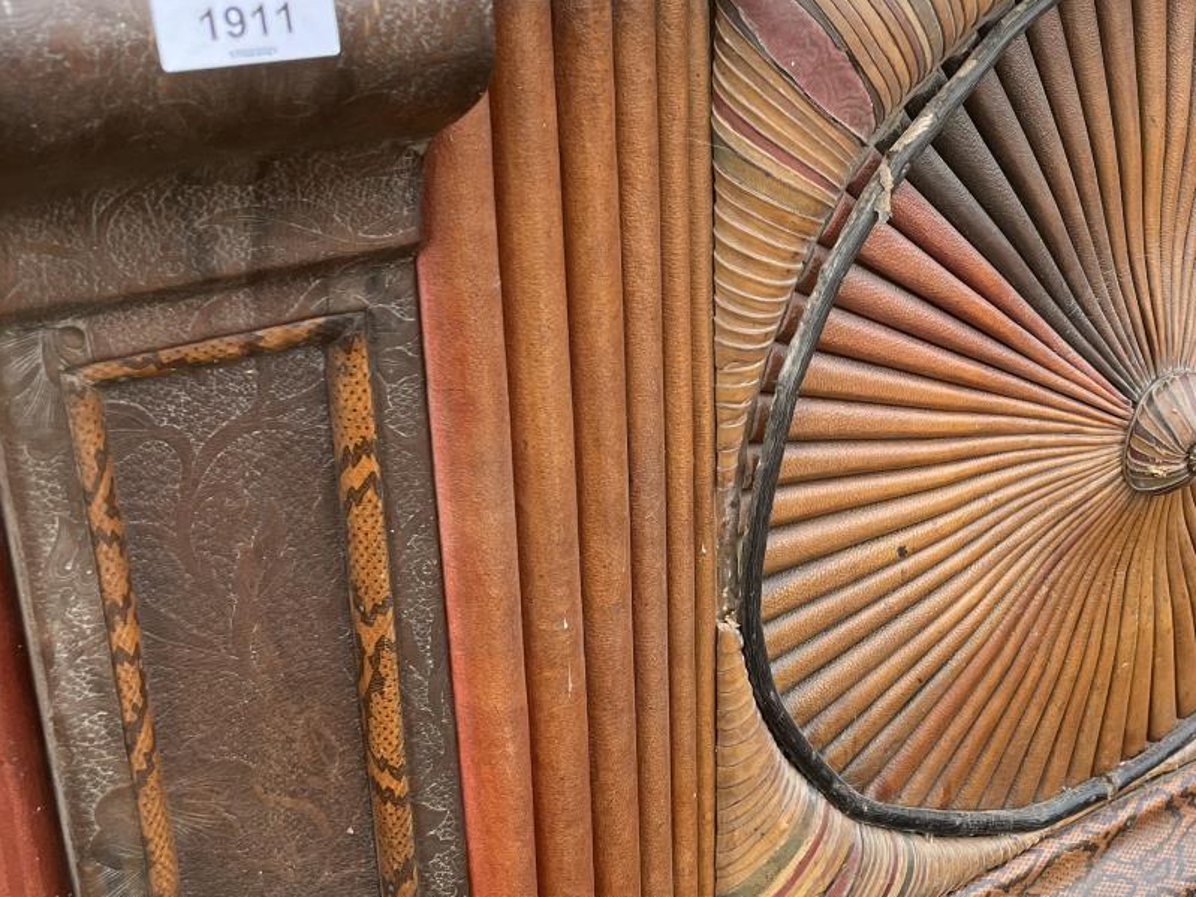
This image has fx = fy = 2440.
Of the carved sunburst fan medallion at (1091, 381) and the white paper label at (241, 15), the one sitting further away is the carved sunburst fan medallion.
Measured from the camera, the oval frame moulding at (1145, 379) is 100.8 cm away.
